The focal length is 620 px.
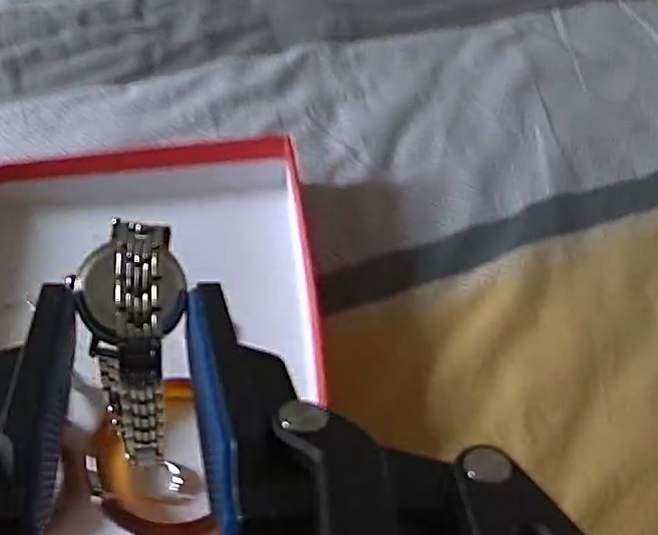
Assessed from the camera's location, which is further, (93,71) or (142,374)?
(93,71)

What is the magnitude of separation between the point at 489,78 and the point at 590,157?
0.093 meters

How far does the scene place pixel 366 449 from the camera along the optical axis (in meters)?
0.084

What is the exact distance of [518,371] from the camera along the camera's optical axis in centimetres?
27.5

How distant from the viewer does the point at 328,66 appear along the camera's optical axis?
0.403m

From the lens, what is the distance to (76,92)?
38.5 cm

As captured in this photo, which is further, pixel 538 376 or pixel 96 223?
pixel 96 223

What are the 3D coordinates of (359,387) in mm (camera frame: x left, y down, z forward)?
(-15, 53, 273)

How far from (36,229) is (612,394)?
12.29 inches

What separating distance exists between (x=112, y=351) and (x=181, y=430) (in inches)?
6.21

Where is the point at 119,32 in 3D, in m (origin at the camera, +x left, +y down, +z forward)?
(0.160, -0.183, 0.436)

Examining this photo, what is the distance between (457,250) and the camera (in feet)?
1.026

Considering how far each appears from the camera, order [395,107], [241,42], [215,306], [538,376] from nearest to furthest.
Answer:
[215,306] < [538,376] < [395,107] < [241,42]

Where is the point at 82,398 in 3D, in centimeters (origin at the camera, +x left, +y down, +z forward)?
(10.9, 6.4, 26.5)

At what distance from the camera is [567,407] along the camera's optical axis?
0.265 m

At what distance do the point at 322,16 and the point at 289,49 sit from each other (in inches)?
2.12

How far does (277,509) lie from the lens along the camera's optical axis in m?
0.077

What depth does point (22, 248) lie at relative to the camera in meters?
0.306

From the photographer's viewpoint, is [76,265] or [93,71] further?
[93,71]

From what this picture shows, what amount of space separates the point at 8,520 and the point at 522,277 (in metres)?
0.273

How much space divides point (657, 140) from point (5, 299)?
40.5 cm

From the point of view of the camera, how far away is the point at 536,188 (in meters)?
0.335

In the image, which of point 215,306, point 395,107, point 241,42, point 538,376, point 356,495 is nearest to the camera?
point 356,495
